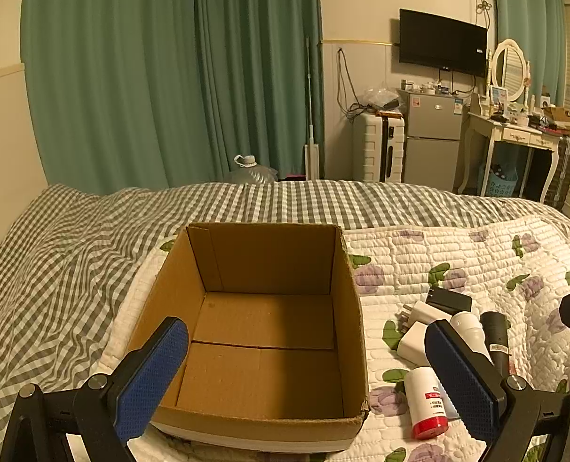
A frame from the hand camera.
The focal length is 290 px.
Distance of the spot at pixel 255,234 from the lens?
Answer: 34.0 cm.
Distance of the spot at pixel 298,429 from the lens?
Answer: 15.1 cm.
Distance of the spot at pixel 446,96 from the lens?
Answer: 152.0 cm.
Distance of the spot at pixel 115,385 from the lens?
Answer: 6.6 cm.
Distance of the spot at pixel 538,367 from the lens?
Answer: 22.5 cm.
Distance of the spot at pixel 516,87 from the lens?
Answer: 154.0 cm.
